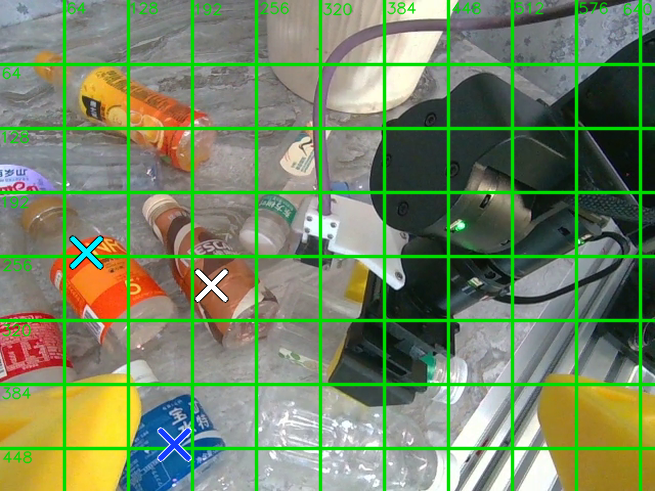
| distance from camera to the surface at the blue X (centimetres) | 25 |
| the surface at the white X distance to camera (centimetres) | 31 |
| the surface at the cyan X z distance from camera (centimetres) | 30 |
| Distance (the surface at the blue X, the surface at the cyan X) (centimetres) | 16 |
